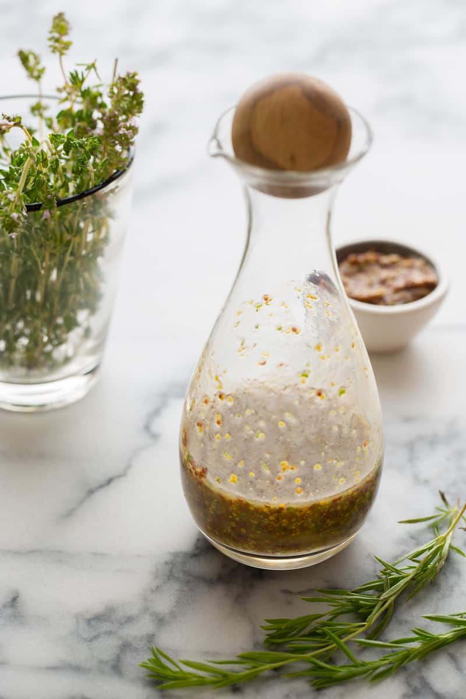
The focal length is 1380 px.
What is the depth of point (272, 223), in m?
0.543
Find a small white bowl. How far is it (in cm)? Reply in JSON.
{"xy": [398, 315], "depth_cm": 70.5}
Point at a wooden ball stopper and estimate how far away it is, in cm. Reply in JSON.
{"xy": [291, 125], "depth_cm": 50.7}
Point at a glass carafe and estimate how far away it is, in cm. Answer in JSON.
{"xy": [284, 382], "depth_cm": 57.3}
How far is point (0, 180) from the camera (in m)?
0.611
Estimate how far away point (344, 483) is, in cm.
57.0
